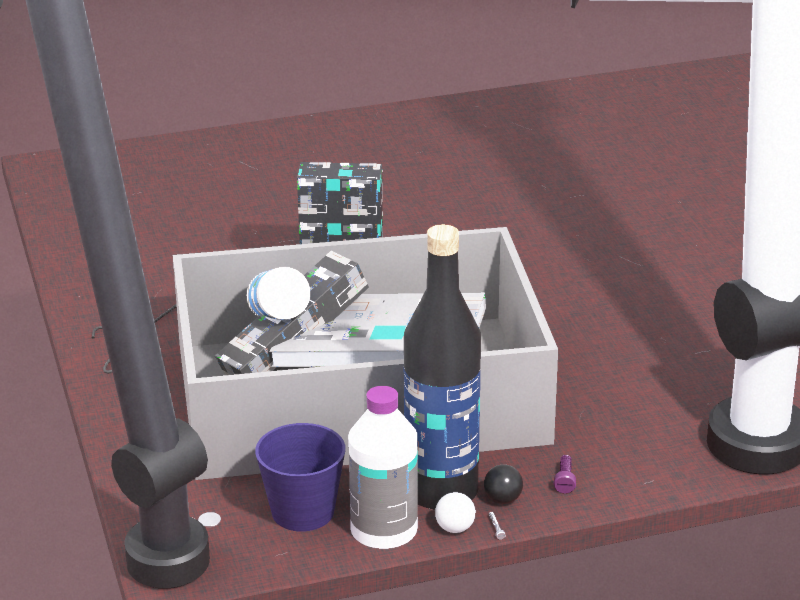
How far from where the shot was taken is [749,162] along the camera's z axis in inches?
73.97

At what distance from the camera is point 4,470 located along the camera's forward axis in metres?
3.45

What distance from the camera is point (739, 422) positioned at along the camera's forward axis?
201.0cm

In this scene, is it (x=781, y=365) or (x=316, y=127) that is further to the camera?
(x=316, y=127)

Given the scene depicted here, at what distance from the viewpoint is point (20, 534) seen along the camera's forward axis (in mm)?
3299

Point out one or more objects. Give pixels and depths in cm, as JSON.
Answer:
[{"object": "box", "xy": [322, 308], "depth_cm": 209.2}, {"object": "ball", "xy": [455, 512], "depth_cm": 190.3}]

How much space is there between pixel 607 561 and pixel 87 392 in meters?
1.33

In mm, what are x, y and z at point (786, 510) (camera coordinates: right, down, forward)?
(667, 363, 3343)

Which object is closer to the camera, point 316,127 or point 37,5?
point 37,5

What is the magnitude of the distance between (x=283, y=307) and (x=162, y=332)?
248 mm

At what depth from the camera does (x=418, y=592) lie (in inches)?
124.55

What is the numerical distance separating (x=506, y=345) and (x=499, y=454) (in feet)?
0.68

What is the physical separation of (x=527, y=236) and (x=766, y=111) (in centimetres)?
63.3

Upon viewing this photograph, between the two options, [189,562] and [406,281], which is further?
[406,281]

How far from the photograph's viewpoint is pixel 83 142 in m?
1.67

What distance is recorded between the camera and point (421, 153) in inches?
103.50

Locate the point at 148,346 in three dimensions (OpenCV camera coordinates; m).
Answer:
(-0.228, 0.042, 1.756)

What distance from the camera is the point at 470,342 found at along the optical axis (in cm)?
187.1
